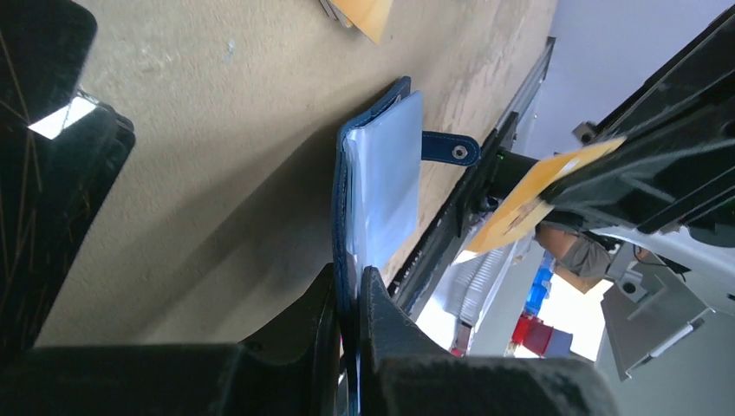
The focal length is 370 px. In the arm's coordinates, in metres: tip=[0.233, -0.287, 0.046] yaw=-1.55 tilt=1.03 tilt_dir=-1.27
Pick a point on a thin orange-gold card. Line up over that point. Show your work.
Thin orange-gold card: at (522, 211)
Where the gripper would land: (280, 239)
Error right in the image ≈ 0.068 m
Error up in the image ≈ 0.008 m
Image right, in the arm's axes = (cos(yaw), sin(yaw)) = (cos(-1.55), sin(-1.55)) = (0.021, -1.000)
Image up, in the arm's axes = (-sin(yaw), cos(yaw)) = (1.000, 0.021)
Move = error right × image right + error up × image up = 0.068 × (0.021, -1.000) + 0.008 × (1.000, 0.021) = (0.009, -0.068) m
Goal = tip + move = (0.233, -0.287) + (0.009, -0.068) = (0.242, -0.355) m
Length of the move = √(0.009² + (-0.068)²) = 0.069 m
Lined up already (within 0.02 m)? 0.069 ≥ 0.02, so no
